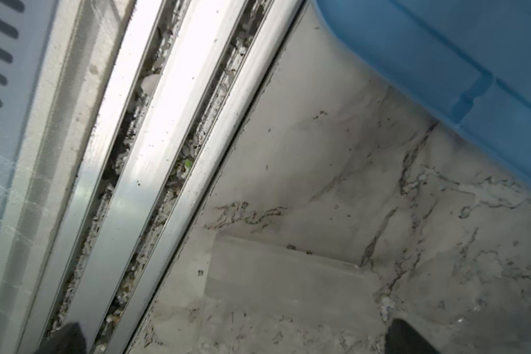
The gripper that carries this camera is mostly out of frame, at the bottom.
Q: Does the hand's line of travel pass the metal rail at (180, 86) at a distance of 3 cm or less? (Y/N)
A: N.
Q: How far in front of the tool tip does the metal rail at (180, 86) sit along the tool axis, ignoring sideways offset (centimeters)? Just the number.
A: 7.9
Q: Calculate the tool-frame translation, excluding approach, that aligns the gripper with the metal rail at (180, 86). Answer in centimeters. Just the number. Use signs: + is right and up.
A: -2.0, 4.8
